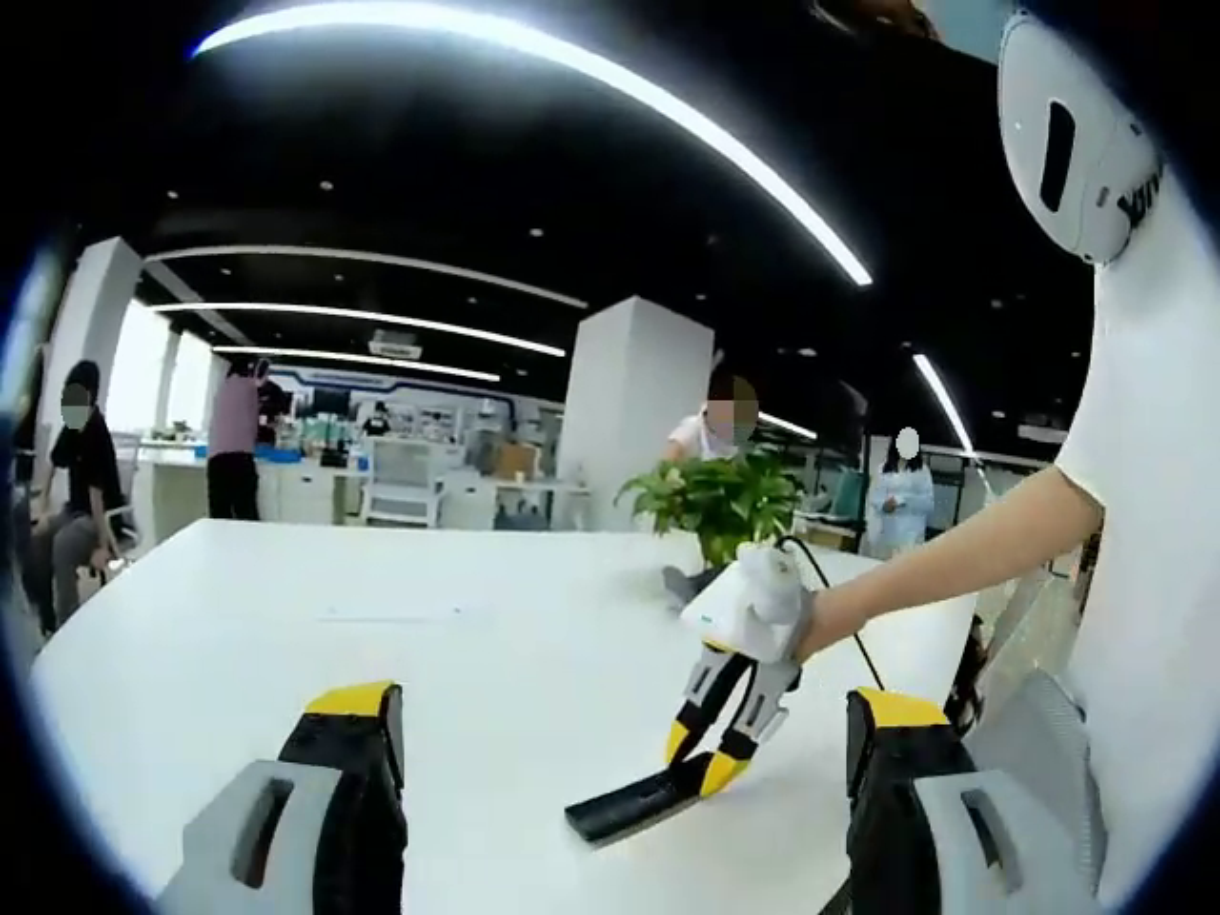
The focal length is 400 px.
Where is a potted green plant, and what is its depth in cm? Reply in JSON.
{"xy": [738, 500], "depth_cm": 74.4}
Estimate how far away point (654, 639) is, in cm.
57.9
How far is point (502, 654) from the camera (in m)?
0.462
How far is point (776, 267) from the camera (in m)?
2.278
